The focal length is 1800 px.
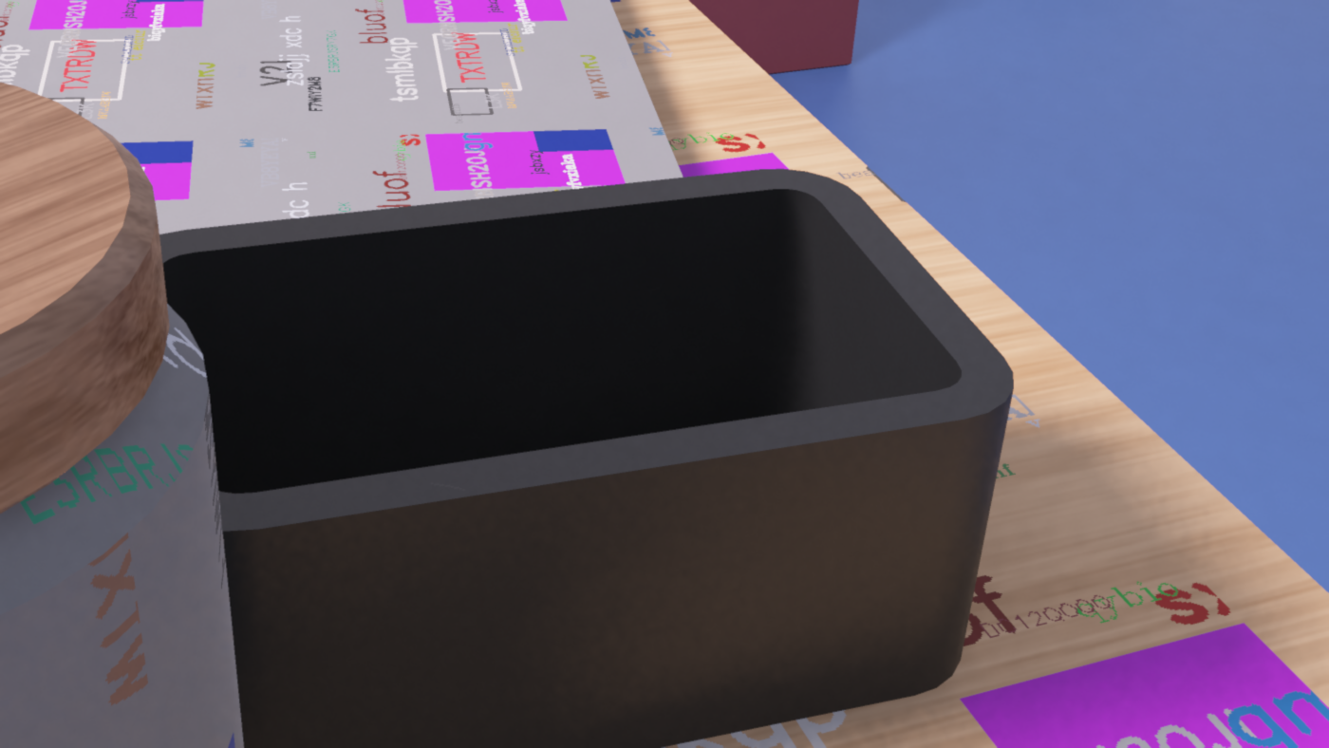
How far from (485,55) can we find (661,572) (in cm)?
24.5

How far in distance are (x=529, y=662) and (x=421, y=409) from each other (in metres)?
0.075

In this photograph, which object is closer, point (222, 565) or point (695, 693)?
point (222, 565)

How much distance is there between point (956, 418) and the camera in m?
0.263

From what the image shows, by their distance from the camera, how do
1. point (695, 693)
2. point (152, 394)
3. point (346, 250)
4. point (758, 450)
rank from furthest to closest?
point (346, 250), point (695, 693), point (758, 450), point (152, 394)

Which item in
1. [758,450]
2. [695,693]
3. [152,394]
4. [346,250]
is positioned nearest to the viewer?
[152,394]

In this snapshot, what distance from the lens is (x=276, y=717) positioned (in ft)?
0.823

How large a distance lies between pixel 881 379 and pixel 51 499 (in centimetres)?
18.3

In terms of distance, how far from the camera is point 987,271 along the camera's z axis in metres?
2.119

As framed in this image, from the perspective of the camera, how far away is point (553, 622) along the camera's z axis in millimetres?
258

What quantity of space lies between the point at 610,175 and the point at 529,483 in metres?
0.185

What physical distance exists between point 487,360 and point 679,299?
0.037 m

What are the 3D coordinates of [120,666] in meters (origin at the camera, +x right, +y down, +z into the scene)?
(-0.045, 0.024, 0.150)

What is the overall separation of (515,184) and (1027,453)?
5.29 inches

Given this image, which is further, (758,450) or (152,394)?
(758,450)

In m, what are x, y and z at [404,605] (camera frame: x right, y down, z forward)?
(-0.036, 0.032, 0.248)

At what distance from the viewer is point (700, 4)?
2451 mm

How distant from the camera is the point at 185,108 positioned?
1.430ft

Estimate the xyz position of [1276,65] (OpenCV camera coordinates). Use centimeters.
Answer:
(91.4, -46.0, 269.3)

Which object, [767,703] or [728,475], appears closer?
[728,475]

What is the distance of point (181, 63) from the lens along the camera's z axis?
458 mm

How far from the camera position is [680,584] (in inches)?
10.33

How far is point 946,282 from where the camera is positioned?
40.7 centimetres
